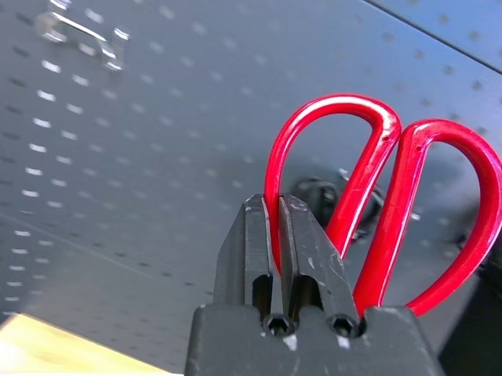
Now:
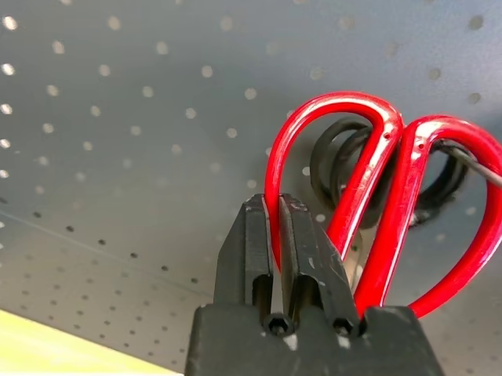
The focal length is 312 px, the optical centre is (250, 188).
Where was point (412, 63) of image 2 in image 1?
[338, 130]
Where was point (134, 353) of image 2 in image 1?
[152, 355]
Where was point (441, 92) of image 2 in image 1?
[359, 147]
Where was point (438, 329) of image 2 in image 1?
hidden
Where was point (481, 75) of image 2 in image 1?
hidden
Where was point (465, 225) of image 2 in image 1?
hidden
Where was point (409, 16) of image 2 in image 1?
hidden
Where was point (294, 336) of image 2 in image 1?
on the gripper
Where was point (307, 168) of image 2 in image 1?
hidden
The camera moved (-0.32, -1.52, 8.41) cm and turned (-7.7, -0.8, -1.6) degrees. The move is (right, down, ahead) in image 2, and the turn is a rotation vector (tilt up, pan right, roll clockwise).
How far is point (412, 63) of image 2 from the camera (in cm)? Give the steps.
Match in image 1: (338, 130)
Lens distortion: small
Corrected for the turn = (338, 130) rotated by (7.7, 0.8, 1.6) degrees = (348, 88)
Shift in x = 348 - 412 = -64 px
Pixels from centre = 348 - 250 = 98 px
Depth = (focal length * move right - pixels from centre * move ahead) / shift = (312 * (-0.32) - 98 * 8.41) / (-64) = (-99.84 - 824.18) / (-64) = -924.02 / (-64) = 14.4 cm
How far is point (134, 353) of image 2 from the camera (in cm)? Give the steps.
Match in image 1: (152, 355)
Lens distortion: small
Corrected for the turn = (152, 355) rotated by (7.7, 0.8, 1.6) degrees = (159, 301)
Shift in y = 301 - 353 = -52 px
Pixels from centre = 301 - 188 = 113 px
Depth = (focal length * move down - pixels from centre * move ahead) / shift = (312 * (-1.52) - 113 * 8.41) / (-52) = (-474.24 - 950.33) / (-52) = -1424.57 / (-52) = 27.4 cm
